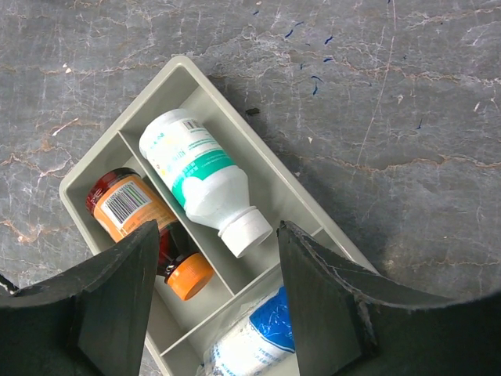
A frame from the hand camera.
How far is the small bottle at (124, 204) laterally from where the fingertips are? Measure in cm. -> Left 6.2 cm
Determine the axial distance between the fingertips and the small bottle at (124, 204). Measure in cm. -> 5.2 cm
